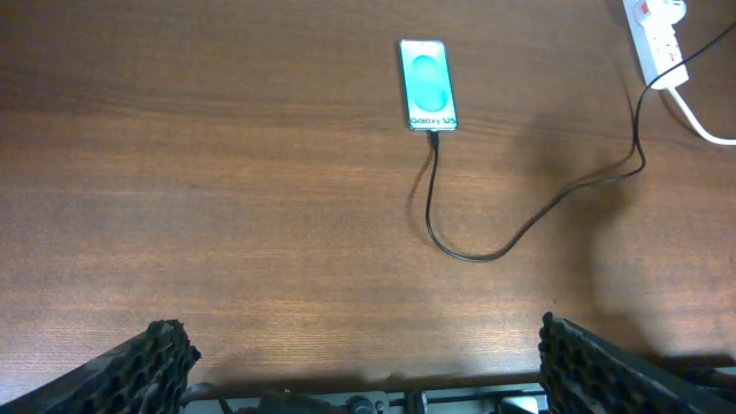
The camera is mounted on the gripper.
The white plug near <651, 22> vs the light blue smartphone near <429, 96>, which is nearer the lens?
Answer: the light blue smartphone
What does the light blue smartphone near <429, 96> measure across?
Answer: ~6.8 cm
